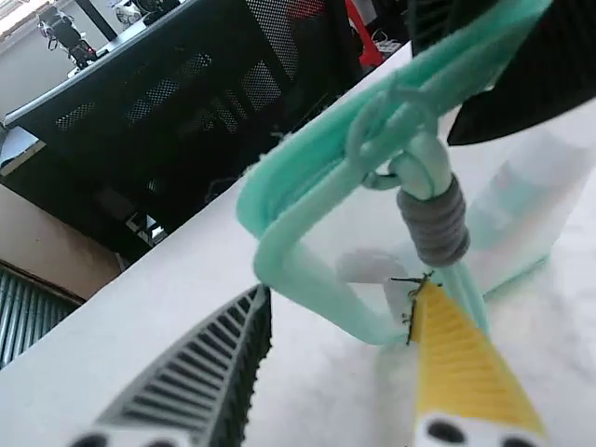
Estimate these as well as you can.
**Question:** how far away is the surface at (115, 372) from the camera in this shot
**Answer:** 42.0 centimeters.

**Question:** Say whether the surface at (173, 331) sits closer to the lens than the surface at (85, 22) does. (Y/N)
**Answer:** Y.

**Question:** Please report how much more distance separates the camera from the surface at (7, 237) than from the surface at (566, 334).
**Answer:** 85.8 centimeters.

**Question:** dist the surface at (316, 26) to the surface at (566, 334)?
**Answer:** 54.5 centimeters.

